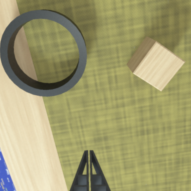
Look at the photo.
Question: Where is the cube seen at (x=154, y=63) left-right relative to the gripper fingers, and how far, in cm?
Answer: right: 7 cm

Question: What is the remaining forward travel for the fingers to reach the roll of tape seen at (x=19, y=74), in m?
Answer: 0.10 m

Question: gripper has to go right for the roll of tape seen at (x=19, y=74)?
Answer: no

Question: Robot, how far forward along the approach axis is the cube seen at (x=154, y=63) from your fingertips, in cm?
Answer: 8 cm

